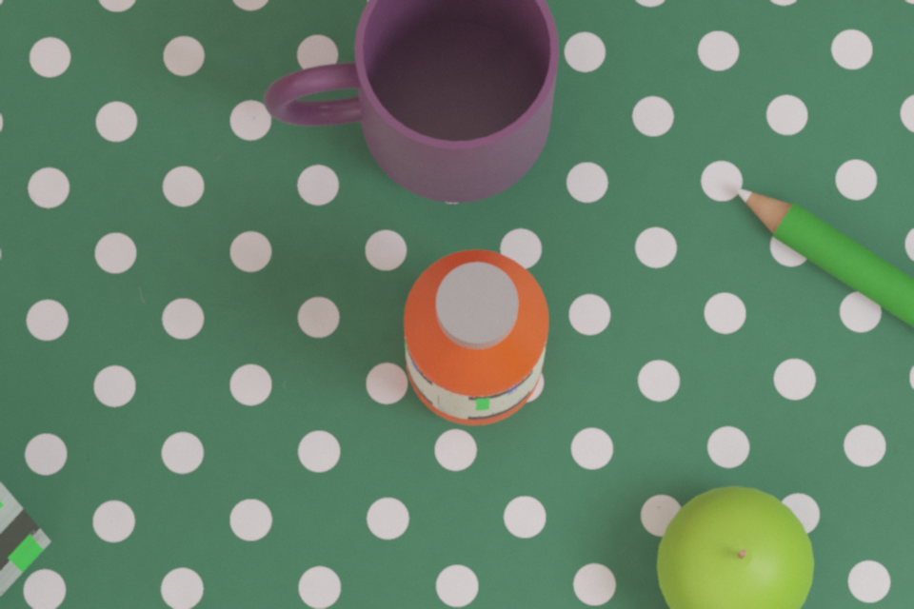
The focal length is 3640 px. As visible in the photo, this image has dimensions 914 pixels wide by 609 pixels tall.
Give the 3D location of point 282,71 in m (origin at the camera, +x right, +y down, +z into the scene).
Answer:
(-0.070, -0.093, 1.460)

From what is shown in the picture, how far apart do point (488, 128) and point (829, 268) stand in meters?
0.15

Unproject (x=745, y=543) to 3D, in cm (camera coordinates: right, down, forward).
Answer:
(10.9, 9.0, 137.0)

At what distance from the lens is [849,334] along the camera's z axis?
4.727ft

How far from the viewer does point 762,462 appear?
143.1 cm

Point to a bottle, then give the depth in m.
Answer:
(475, 336), 1.322 m

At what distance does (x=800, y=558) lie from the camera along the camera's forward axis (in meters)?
1.38

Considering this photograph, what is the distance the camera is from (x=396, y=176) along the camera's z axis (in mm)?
1441

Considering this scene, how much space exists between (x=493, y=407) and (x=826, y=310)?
0.476 feet

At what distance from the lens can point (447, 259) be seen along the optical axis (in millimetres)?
1361

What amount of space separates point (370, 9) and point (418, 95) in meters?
0.09

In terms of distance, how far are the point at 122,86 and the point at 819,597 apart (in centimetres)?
34.3

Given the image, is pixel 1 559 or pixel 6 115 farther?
pixel 6 115

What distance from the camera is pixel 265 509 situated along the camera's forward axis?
142.7 centimetres

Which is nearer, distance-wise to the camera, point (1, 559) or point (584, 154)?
point (1, 559)

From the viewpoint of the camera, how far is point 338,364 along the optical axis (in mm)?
1438

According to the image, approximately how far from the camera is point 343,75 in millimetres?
1376
